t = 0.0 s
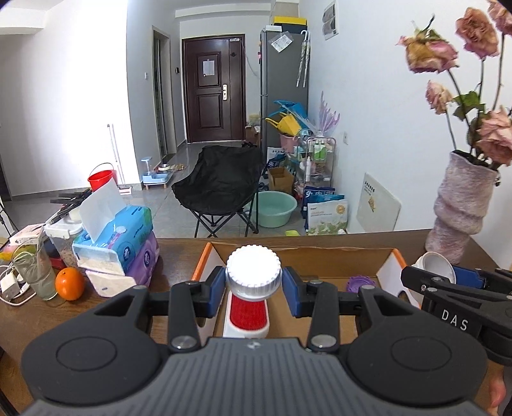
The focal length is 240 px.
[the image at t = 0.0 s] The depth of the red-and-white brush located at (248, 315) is 0.28 m.
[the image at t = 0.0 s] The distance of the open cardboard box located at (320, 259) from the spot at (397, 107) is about 1.01 m.
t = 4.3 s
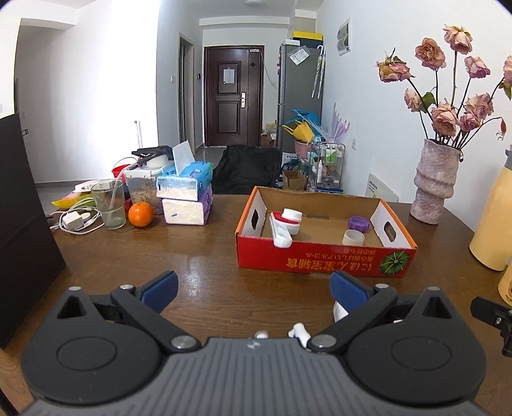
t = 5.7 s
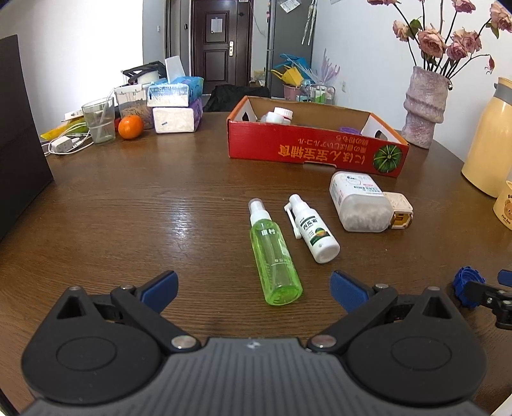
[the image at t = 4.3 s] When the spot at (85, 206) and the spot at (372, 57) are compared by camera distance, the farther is the spot at (372, 57).
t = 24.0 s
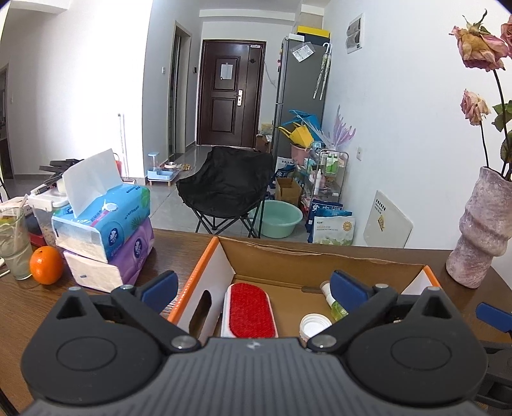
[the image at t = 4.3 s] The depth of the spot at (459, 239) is 0.51 m.
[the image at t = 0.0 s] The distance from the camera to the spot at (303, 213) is 1.95 m.
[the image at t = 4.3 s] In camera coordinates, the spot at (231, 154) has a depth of 1.87 m.
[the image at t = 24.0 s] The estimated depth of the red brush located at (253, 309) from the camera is 0.25 m.
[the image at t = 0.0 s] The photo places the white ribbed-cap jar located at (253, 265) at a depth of 0.15 m.
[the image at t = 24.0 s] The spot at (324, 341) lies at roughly 0.06 m from the camera.
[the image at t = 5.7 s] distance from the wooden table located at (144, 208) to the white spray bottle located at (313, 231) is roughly 0.22 m
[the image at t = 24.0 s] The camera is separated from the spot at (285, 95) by 2.54 m.
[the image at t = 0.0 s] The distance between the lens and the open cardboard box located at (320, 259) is 0.39 m.
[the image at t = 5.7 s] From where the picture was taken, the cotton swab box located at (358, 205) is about 0.26 m away.
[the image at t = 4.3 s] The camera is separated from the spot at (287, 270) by 0.41 m.
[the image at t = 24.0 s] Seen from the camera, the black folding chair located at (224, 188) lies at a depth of 1.57 m.
